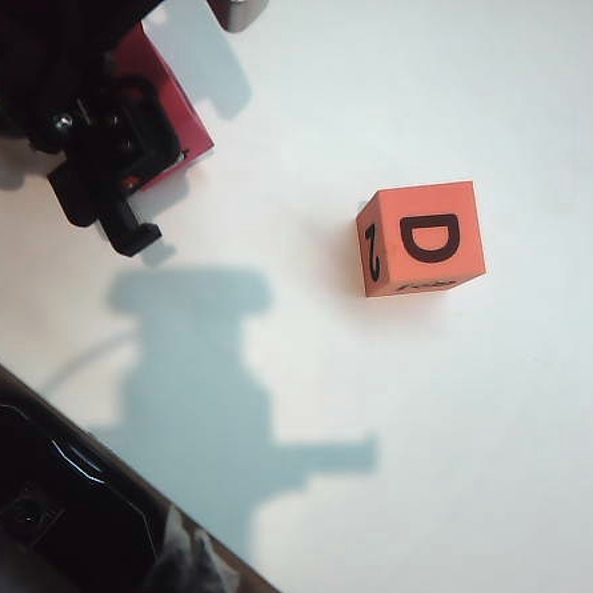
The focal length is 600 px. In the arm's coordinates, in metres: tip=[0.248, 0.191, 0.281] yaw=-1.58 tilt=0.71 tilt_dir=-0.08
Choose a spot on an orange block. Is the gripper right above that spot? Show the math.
Orange block: pixel (420, 239)
Going straight down, the gripper lands at: (205, 452)
Gap right in the image ≈ 0.109 m
Gap up in the image ≈ 0.115 m
Image right, in the arm's axes = (cos(yaw), sin(yaw)) = (cos(-1.58), sin(-1.58)) = (-0.009, -1.000)
Image up, in the arm's axes = (-sin(yaw), cos(yaw)) = (1.000, -0.009)
Move = gap right × image right + gap up × image up = 0.109 × (-0.009, -1.000) + 0.115 × (1.000, -0.009) = (0.114, -0.110) m
Goal = tip + move = (0.248, 0.191) + (0.114, -0.110) = (0.362, 0.081) m
Distance to move = √(0.114² + (-0.110)²) = 0.158 m
Lined up (within 0.02 m)? 0.158 ≥ 0.02, so no
